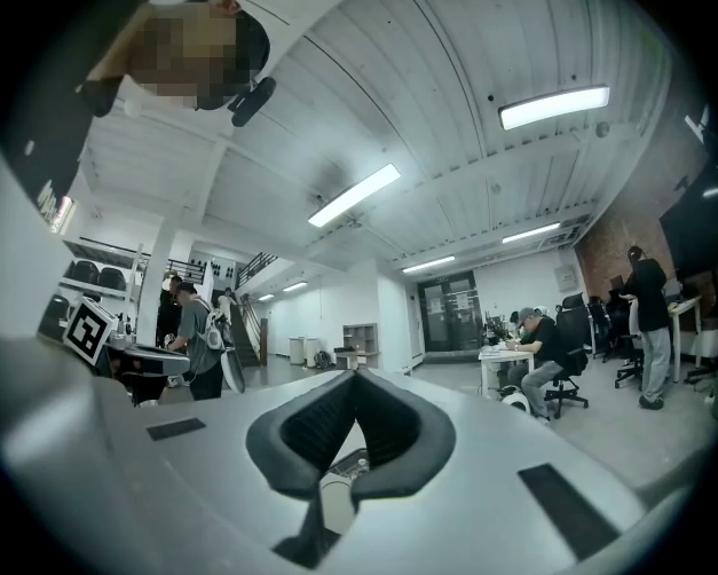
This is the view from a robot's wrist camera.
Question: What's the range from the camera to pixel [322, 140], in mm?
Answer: 1365 mm

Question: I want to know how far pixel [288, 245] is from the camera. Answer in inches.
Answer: 127.7 in

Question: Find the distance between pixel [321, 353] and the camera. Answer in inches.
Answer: 162.0 in

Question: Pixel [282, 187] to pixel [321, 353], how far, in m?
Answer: 3.660 m

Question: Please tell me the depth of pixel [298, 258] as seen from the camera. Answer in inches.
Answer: 134.4 in

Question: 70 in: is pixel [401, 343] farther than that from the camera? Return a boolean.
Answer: True

